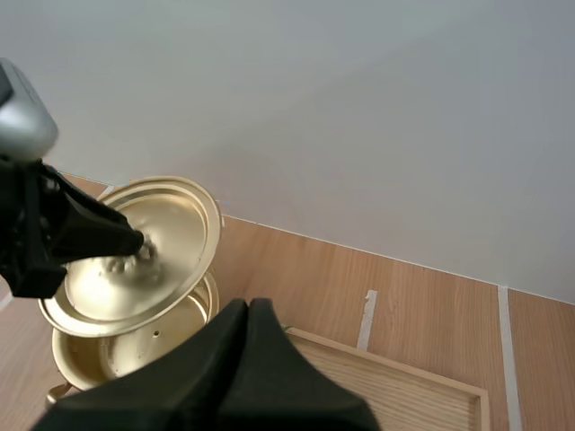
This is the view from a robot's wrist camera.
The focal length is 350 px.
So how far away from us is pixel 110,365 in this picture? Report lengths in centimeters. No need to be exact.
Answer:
Somewhere near 39 centimeters.
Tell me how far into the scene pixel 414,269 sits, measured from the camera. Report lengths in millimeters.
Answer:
Around 479 millimeters.
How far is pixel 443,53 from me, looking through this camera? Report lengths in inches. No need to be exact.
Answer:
10 inches, roughly.
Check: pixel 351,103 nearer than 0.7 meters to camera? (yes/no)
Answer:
Yes
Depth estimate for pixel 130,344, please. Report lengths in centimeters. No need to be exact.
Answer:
The depth is 40 centimeters.
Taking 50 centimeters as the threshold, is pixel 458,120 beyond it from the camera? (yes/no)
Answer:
No
